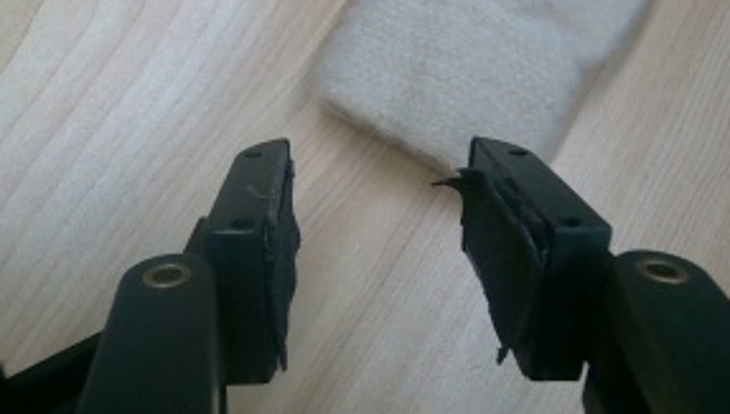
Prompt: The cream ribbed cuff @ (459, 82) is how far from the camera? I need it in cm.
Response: about 16.0cm

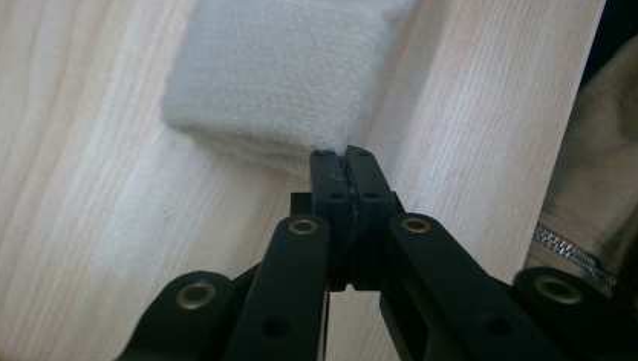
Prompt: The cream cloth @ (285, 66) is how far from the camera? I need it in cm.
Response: about 12.3cm

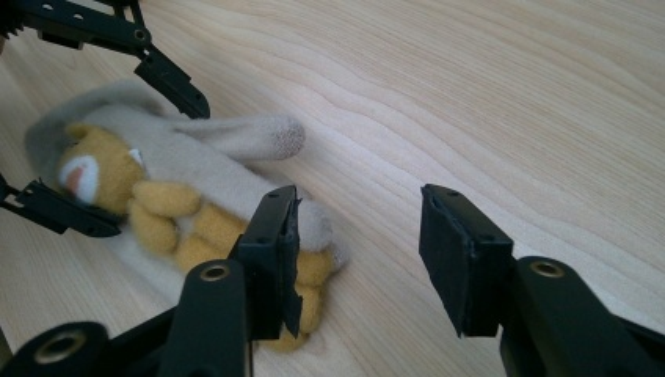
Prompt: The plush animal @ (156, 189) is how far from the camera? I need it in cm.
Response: about 15.7cm

